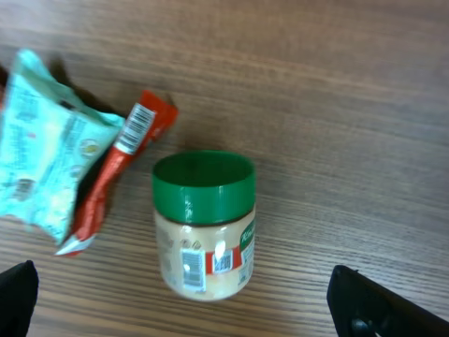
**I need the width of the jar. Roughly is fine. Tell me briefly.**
Width-wise, the jar comes in at 2 inches.

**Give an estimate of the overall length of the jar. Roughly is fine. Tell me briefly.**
At its longest, the jar measures roughly 4 inches.

